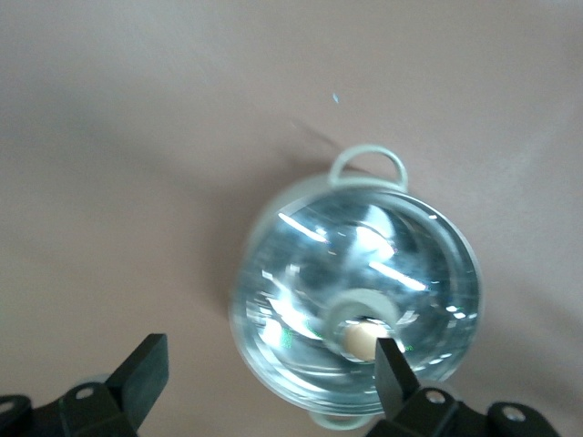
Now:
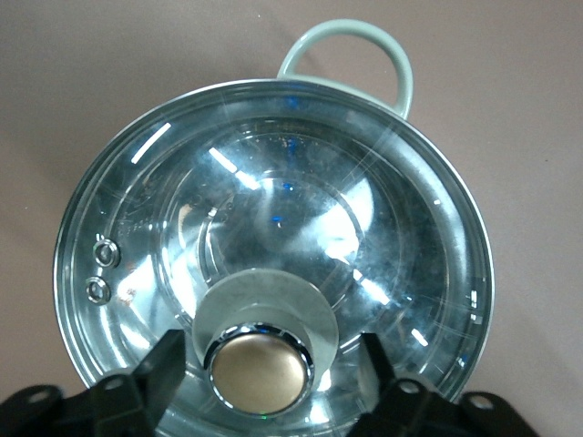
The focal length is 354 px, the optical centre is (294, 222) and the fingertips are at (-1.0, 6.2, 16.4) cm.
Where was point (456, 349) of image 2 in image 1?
[469, 306]
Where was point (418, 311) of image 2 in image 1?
[442, 294]
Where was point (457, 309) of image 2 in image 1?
[462, 282]
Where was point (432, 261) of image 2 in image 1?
[439, 263]
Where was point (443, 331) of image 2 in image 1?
[458, 298]
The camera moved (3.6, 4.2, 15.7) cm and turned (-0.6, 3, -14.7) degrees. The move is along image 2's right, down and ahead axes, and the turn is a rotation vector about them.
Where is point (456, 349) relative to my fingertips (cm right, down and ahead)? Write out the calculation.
In image 1: (469, 306)
Lens distortion: small
Corrected for the turn = (469, 306) rotated by (0.6, -3, 14.7) degrees = (421, 339)
Disparity in x = 421 - 456 = -35 px
Pixels from centre = 421 - 294 = 127 px
Depth = (focal length * move right - pixels from centre * move ahead) / disparity = (354 * 3.6 - 127 * 15.7) / (-35) = (1274.4 - 1993.9) / (-35) = -719.5 / (-35) = 20.6 cm
Right of the camera = (x - centre x) * depth / focal length = (456 - 294) * 20.6 / 354 = 9.4 cm
Down from the camera = (y - centre y) * depth / focal length = (349 - 222) * 20.6 / 354 = 7.4 cm
Offset = (right, down, depth) - fingertips = (9.4, 7.4, 20.6) - (-1.0, 6.2, 16.4) = (10.4, 1.2, 4.2) cm
Is that point where the fingertips would close? no
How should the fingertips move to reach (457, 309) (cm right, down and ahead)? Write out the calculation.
In image 1: (462, 282)
Lens distortion: small
Corrected for the turn = (462, 282) rotated by (0.6, -3, 14.7) degrees = (420, 314)
Disparity in x = 420 - 457 = -37 px
Pixels from centre = 420 - 294 = 126 px
Depth = (focal length * move right - pixels from centre * move ahead) / disparity = (354 * 3.6 - 126 * 15.7) / (-37) = (1274.4 - 1978.2) / (-37) = -703.8 / (-37) = 19.0 cm
Right of the camera = (x - centre x) * depth / focal length = (457 - 294) * 19.0 / 354 = 8.7 cm
Down from the camera = (y - centre y) * depth / focal length = (309 - 222) * 19.0 / 354 = 4.7 cm
Offset = (right, down, depth) - fingertips = (8.7, 4.7, 19.0) - (-1.0, 6.2, 16.4) = (9.7, -1.5, 2.6) cm
Is that point where the fingertips would close? no
